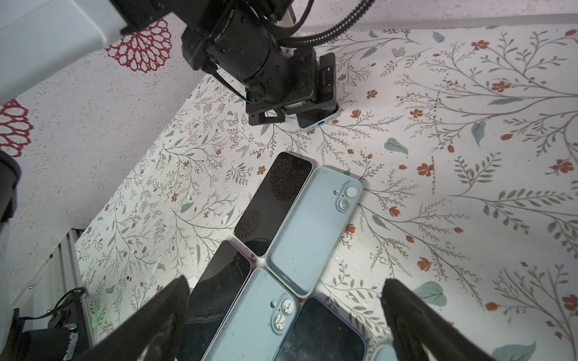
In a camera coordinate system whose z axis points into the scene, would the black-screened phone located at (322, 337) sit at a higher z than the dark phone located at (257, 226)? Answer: no
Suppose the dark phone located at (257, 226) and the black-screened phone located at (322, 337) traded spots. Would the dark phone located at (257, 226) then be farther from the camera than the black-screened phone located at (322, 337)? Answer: no
